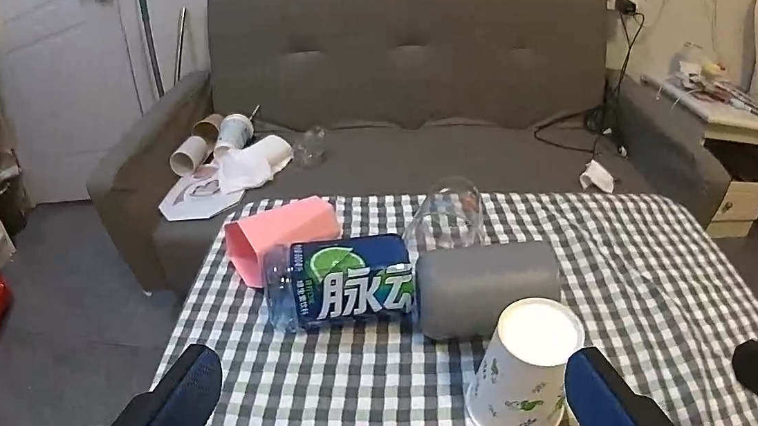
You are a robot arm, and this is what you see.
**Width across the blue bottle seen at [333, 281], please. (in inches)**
2.5 in.

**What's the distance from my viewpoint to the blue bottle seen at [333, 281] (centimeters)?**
30.8 cm.

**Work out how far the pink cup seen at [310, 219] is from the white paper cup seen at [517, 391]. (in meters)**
0.241 m.

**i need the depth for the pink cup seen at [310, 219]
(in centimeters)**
38.8 cm.

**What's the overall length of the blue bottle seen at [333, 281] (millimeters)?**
110 mm.

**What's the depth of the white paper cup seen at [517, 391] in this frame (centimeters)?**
23.0 cm.

